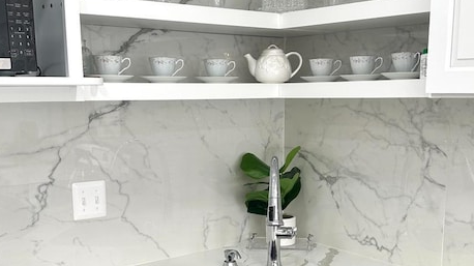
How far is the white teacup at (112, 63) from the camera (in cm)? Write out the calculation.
Edge pixels: (95, 64), (131, 63)
Physical size ≈ 10.4 cm
Size in pixels = √((131 - 95)² + (64 - 63)²) = 36 px
Focal length ≈ 630 px
Depth = focal length × physical size / size in pixels = 630 × 10.4 / 36 = 182.0 cm
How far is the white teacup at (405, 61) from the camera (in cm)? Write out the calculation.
Edge pixels: (390, 61), (419, 61)
Physical size ≈ 8.5 cm
Size in pixels = 419 - 390 = 29 px
Depth = focal length × physical size / size in pixels = 630 × 8.5 / 29 = 184.7 cm
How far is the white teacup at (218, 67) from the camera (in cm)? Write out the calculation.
Edge pixels: (204, 67), (235, 67)
Physical size ≈ 10.3 cm
Size in pixels = 235 - 204 = 31 px
Depth = focal length × physical size / size in pixels = 630 × 10.3 / 31 = 209.3 cm
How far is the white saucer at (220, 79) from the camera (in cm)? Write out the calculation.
Edge pixels: (197, 79), (238, 79)
Physical size ≈ 13.1 cm
Size in pixels = 238 - 197 = 41 px
Depth = focal length × physical size / size in pixels = 630 × 13.1 / 41 = 201.3 cm
